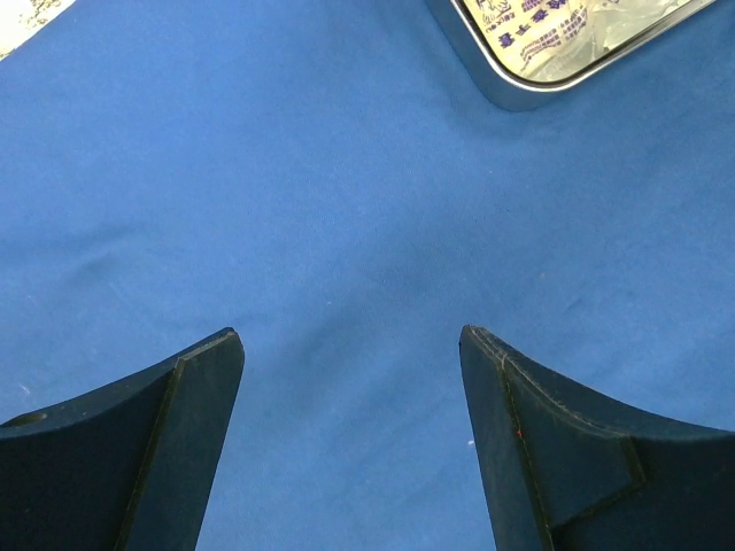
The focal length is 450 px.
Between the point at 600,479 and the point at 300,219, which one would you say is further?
the point at 300,219

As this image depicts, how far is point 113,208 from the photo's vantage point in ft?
0.83

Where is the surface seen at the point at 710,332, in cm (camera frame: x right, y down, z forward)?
(17.8, 2.7, 23.4)

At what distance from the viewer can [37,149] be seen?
25.5 centimetres

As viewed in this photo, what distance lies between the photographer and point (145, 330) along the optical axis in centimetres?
25.0

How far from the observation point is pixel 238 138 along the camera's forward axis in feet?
0.82

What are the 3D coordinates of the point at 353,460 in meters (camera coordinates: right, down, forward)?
(-0.010, 0.097, 0.242)

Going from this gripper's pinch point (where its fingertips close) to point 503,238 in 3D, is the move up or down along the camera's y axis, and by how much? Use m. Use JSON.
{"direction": "up", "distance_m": 0.042}

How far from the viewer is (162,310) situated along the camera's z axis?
9.84 inches

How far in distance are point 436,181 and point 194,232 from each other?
13.7 centimetres

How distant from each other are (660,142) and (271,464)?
272mm

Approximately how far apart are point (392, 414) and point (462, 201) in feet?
0.40

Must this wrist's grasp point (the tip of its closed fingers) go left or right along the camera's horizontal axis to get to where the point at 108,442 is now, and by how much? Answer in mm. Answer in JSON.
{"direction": "left", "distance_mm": 36}

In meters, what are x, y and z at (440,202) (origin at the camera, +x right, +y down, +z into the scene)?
(0.037, -0.043, 0.244)

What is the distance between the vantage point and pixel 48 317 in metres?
0.25

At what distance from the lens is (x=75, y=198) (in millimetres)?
254

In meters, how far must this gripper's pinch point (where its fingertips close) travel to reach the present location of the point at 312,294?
0.10

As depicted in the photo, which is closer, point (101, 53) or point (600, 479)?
point (600, 479)

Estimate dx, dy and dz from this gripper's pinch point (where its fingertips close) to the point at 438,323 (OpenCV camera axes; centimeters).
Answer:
(4.3, 0.4, 9.3)

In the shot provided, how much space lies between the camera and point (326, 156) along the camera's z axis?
0.25m

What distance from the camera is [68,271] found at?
0.829 ft

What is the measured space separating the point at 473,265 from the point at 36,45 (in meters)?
0.28

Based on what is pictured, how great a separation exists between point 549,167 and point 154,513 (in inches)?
9.17
